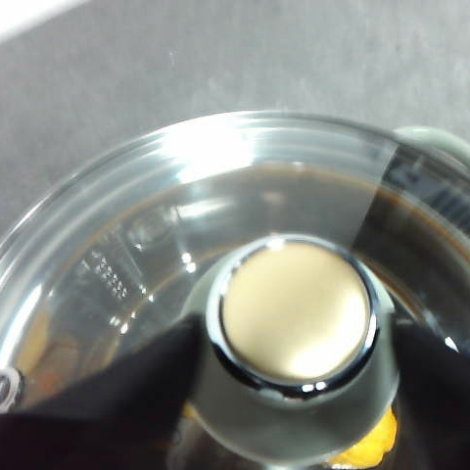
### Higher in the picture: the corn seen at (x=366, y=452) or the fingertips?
the fingertips

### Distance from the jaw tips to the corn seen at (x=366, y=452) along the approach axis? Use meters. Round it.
0.05 meters

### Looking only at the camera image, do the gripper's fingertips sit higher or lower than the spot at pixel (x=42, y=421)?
higher

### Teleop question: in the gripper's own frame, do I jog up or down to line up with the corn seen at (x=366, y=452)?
down

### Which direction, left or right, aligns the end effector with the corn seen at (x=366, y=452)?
right

